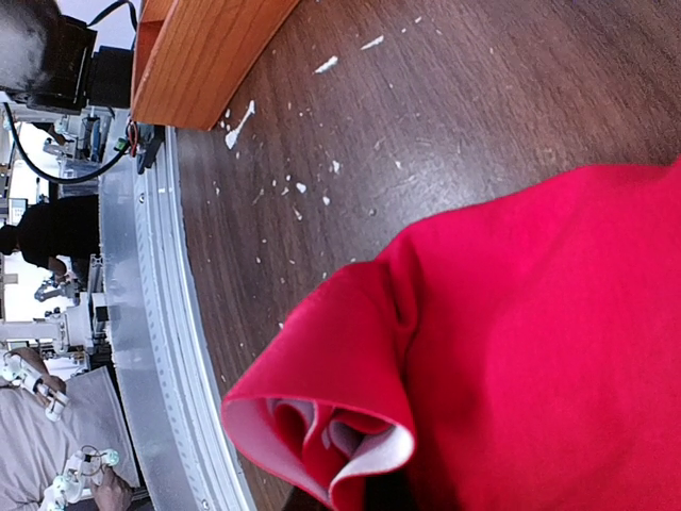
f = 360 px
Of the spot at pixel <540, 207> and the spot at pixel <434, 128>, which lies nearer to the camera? The spot at pixel <540, 207>
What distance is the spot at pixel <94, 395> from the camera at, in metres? 0.774 meters
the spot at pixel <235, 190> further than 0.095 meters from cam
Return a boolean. True
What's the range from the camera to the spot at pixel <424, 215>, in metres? 0.094 meters
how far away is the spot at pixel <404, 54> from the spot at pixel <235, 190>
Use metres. 0.108 meters
